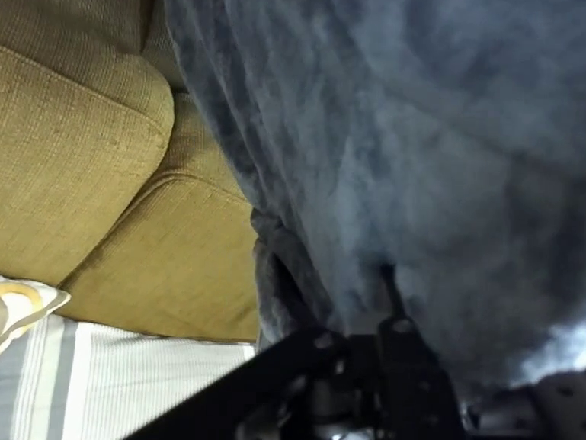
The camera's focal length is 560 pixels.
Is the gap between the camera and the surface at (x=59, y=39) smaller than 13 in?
no
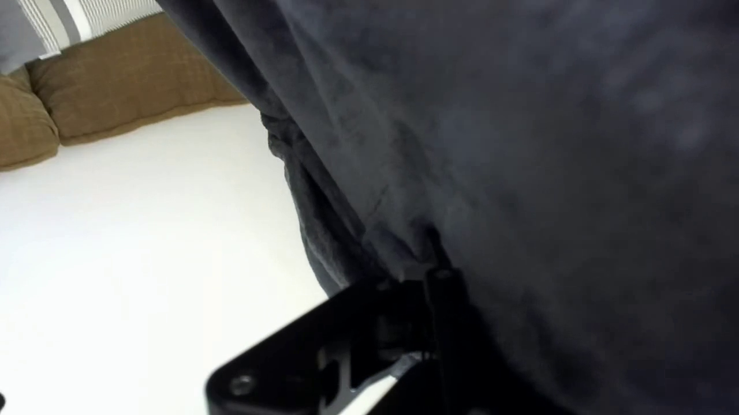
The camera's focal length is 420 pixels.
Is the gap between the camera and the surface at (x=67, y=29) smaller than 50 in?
yes
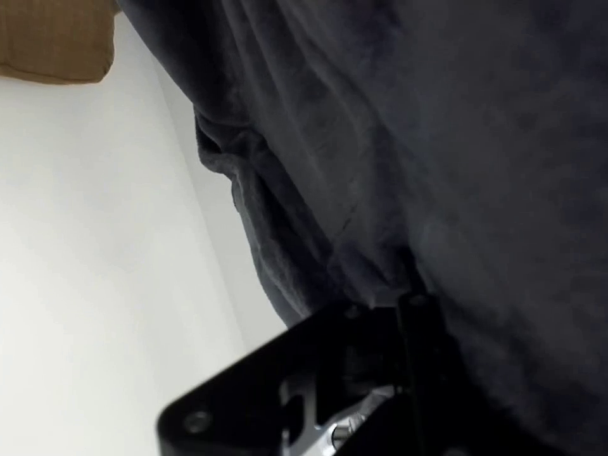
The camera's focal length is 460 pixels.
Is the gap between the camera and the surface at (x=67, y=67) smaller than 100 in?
yes
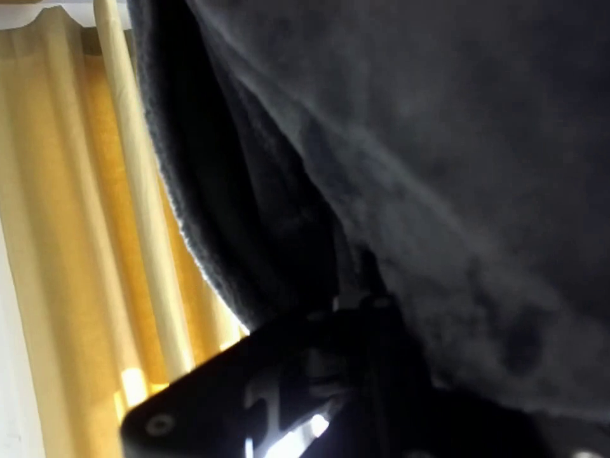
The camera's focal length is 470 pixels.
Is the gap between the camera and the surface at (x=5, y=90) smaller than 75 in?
yes
